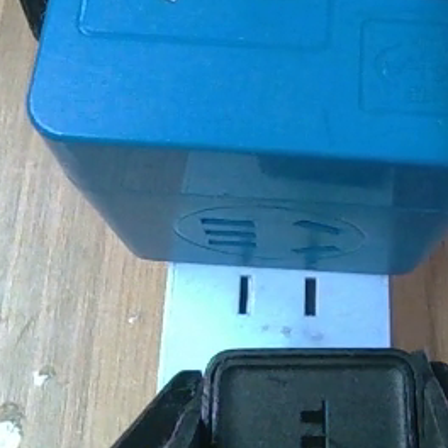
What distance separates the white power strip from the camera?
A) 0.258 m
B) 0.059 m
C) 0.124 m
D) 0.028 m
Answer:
C
